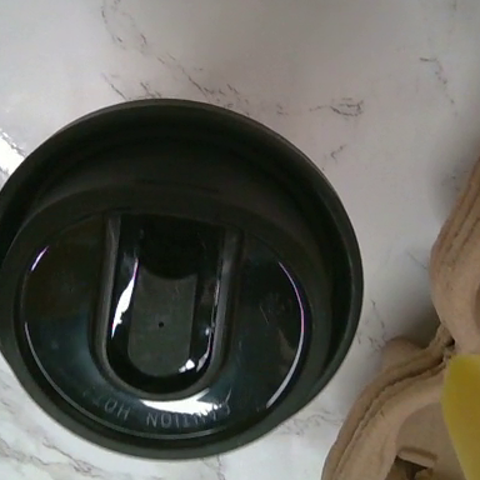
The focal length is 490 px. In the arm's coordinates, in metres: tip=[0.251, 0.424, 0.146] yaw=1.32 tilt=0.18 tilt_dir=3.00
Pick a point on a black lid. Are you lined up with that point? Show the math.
Black lid: at (171, 276)
Spot straight below the gripper: (202, 352)
Gap right in the picture: about -0.006 m
Gap up in the picture: about 0.017 m
Picture right, in the arm's axes = (cos(yaw), sin(yaw)) = (cos(1.32), sin(1.32)) = (0.248, 0.969)
Picture up, in the arm's axes = (-sin(yaw), cos(yaw)) = (-0.969, 0.248)
Move = gap right * picture right + gap up * picture up = -0.006 * (0.248, 0.969) + 0.017 * (-0.969, 0.248) = (-0.018, -0.002) m
New position = tip + move = (0.251, 0.424) + (-0.018, -0.002) = (0.233, 0.422) m
Distance to move = sqrt((-0.018)^2 + (-0.002)^2) = 0.018 m
Lined up (within 0.02 m)? 0.018 < 0.02, so yes
